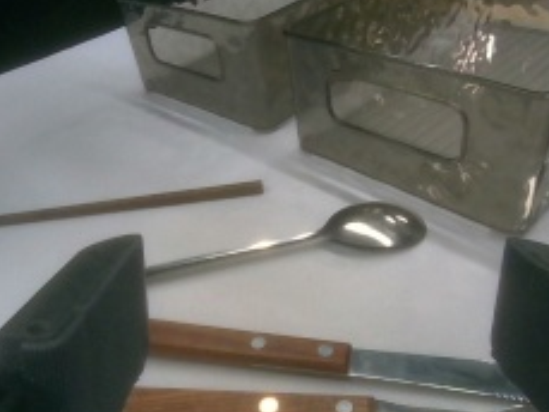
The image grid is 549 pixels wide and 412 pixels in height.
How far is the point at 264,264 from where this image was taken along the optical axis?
26.1 cm

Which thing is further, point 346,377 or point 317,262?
point 317,262

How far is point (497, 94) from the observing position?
219 millimetres

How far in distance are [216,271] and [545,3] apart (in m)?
0.36

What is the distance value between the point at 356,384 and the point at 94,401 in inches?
5.68

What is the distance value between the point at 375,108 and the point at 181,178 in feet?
0.41

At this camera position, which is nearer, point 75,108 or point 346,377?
point 346,377

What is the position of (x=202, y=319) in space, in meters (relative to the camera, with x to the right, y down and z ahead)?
(-0.033, 0.052, 0.237)

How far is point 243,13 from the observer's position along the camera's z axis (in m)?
0.50

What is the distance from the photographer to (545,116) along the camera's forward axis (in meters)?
0.21

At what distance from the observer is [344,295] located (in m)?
0.24

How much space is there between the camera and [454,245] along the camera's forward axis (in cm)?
25.5

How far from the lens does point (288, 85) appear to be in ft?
1.16

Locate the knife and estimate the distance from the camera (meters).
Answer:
(245,346), 0.208 meters

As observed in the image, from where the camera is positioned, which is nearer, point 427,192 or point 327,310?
point 327,310

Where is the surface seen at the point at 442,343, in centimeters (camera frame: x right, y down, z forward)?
(6.9, 5.7, 21.1)

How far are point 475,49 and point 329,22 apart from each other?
0.17m

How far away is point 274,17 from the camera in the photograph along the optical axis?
323mm
